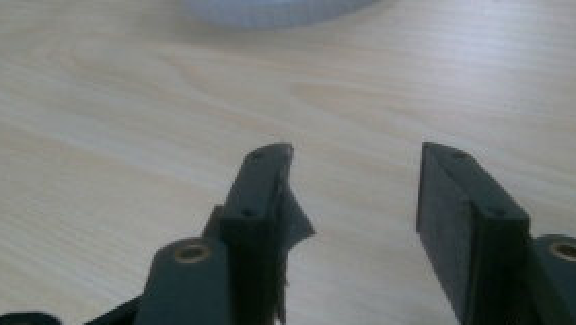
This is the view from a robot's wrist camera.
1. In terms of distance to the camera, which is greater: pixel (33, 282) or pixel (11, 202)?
Farther: pixel (11, 202)
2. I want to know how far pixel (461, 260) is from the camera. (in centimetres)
Approximately 7.7 centimeters.
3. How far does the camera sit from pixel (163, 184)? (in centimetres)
Around 18.2 centimeters.
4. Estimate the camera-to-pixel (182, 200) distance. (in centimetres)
17.4 centimeters.
